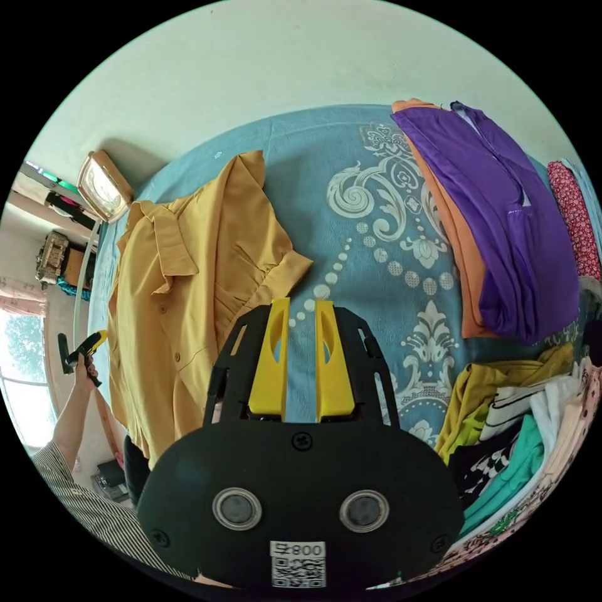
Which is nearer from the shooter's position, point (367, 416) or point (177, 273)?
point (367, 416)

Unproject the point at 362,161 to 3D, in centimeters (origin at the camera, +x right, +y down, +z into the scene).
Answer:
(11.0, -25.2, 23.6)

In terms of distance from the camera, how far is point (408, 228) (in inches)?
8.09

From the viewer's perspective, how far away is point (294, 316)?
0.765ft

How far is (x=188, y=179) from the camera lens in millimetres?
363

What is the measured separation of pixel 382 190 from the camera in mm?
222

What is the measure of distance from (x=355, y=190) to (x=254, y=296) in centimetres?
22.5

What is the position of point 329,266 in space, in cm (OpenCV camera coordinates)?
(4.0, -5.2, 23.0)

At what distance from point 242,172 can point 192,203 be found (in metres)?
0.159

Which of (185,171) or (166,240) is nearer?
(166,240)

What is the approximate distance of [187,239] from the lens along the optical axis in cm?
31.3

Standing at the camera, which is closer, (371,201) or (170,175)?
(371,201)

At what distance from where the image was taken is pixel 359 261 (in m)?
0.220

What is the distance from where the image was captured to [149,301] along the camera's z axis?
0.908 ft

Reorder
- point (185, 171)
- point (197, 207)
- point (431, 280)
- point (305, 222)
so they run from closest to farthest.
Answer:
point (431, 280) → point (305, 222) → point (197, 207) → point (185, 171)

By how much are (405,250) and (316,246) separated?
0.402 feet

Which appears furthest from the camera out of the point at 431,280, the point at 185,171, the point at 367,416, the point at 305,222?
the point at 185,171

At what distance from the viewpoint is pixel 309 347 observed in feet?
0.723

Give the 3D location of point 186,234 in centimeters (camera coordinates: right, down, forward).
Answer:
(-24.5, -15.3, 31.6)

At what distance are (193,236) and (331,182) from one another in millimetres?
283

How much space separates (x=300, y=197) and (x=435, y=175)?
0.694 ft

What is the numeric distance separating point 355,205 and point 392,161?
0.131 m

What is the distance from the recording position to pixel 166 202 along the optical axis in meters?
0.383
